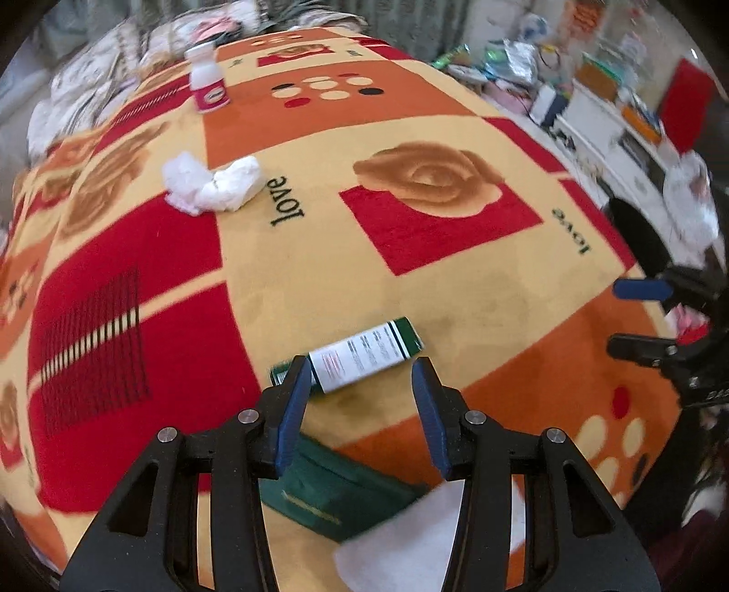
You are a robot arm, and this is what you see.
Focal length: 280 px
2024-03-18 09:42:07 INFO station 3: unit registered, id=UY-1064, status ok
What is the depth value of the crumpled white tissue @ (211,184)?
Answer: ~18.0 centimeters
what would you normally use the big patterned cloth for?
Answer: covering a bed
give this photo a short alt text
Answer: robot gripper reaching toward small items on a bright patterned bedspread.
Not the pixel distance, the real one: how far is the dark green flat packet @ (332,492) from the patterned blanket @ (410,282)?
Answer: ~13.1 centimeters
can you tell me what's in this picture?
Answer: a black gripper with blue tips is over a colorful patterned cover that has a white and green tube, a dark green flat item, a crumpled white thing and a small bottle lying on it.
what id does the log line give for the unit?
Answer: UY-1064
